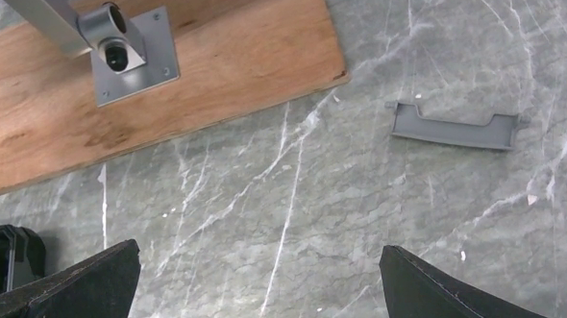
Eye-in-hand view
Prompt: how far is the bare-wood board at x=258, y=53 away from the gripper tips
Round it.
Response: approx. 33 centimeters

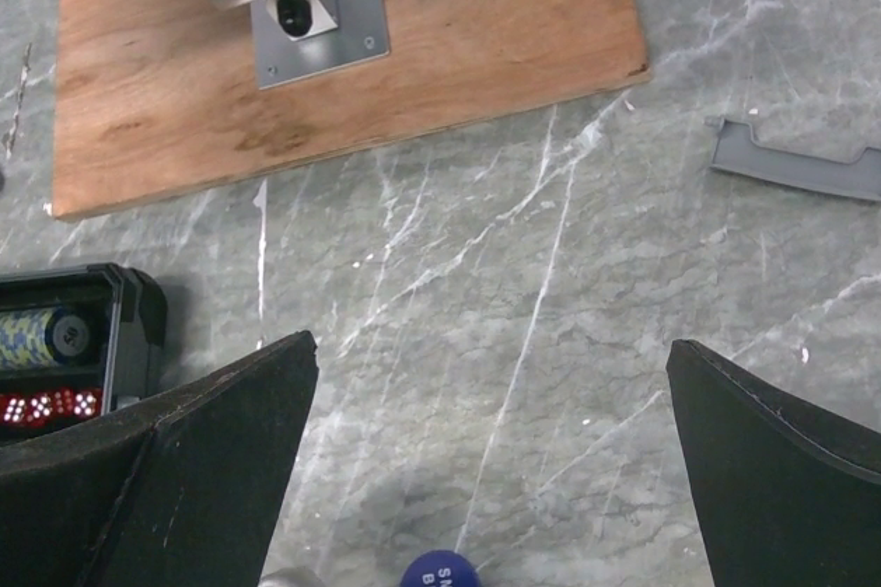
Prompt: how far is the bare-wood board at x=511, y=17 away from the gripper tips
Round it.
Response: approx. 33 centimeters

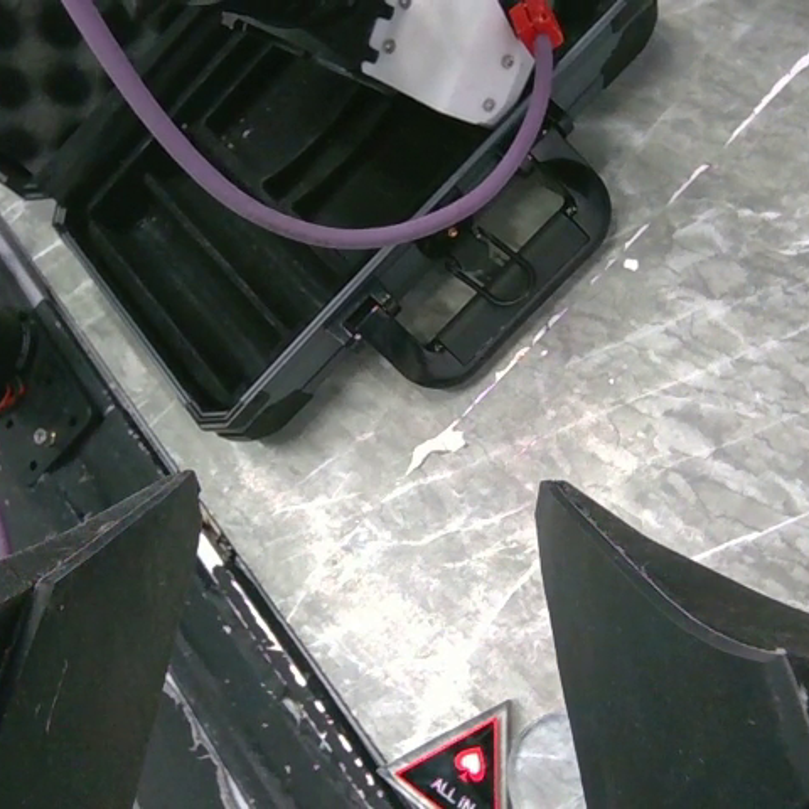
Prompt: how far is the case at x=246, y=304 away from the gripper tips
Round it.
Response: approx. 29 centimeters

